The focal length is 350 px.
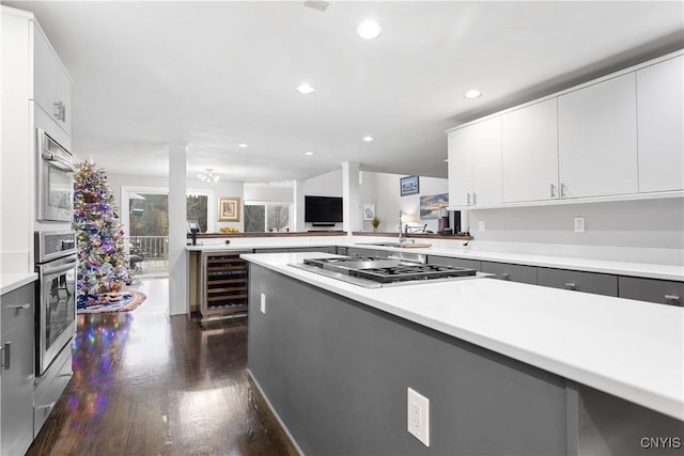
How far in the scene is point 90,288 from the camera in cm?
512

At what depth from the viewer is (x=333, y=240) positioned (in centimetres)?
591

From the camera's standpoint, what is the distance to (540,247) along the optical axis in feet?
10.5

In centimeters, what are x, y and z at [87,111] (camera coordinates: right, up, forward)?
(-257, 117, 354)

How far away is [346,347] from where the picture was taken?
1.35m

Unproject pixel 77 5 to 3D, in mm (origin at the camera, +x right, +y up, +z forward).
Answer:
(-1406, 1182, 1868)

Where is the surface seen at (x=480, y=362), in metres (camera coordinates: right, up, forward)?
(0.31, -0.30, 0.79)

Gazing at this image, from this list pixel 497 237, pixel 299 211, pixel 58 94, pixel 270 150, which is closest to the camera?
pixel 58 94

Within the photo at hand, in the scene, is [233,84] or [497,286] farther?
[233,84]

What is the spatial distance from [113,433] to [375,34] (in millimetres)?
2691

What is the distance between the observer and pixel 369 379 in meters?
1.20

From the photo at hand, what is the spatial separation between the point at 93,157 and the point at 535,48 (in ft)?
21.2

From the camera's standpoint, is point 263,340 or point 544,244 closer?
point 263,340

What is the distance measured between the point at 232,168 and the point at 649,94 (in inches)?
245

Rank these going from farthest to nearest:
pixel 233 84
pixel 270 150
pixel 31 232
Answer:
pixel 270 150, pixel 233 84, pixel 31 232

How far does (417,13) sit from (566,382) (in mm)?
1947

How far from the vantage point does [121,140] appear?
4695mm

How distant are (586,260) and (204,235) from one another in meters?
4.49

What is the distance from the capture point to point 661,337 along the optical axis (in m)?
0.70

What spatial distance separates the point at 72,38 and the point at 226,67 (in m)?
0.91

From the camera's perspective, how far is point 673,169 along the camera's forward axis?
2.13 metres

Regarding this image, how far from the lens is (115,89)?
2955 millimetres
